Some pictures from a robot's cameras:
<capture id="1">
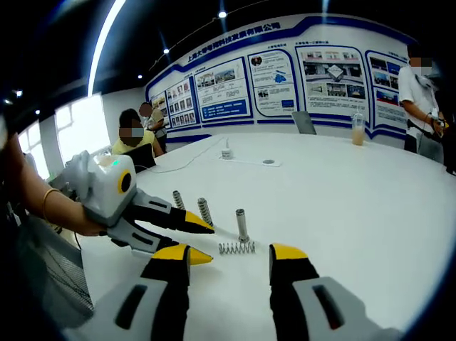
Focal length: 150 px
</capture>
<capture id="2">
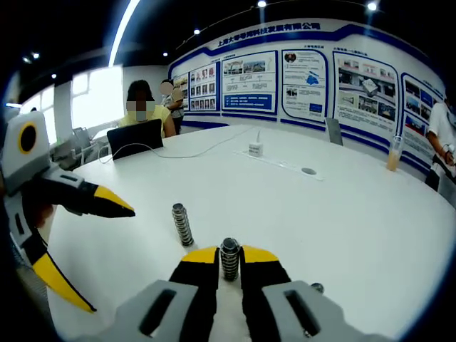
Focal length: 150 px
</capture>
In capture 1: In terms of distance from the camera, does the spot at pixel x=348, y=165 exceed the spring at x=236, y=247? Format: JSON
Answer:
{"estimate": true}
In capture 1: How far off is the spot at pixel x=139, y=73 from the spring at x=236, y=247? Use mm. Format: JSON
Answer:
{"estimate_mm": 5218}
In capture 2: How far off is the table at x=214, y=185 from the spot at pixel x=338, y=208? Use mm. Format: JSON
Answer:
{"estimate_mm": 250}
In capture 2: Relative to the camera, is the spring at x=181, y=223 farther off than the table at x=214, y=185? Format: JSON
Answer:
{"estimate": false}
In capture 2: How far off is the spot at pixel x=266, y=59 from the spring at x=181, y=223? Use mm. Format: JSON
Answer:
{"estimate_mm": 2543}
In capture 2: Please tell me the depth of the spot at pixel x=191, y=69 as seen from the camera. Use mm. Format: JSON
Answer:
{"estimate_mm": 2942}
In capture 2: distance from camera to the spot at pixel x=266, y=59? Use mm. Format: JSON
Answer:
{"estimate_mm": 1760}
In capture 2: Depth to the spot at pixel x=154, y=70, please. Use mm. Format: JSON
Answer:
{"estimate_mm": 3432}
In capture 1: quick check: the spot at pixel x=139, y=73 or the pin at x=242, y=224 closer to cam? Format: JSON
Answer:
{"estimate": "pin at x=242, y=224"}
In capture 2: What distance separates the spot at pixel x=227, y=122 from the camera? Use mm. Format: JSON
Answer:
{"estimate_mm": 2834}
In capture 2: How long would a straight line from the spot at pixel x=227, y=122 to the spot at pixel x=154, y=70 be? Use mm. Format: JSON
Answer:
{"estimate_mm": 3341}
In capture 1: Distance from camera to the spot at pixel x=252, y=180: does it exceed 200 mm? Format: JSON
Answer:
{"estimate": true}
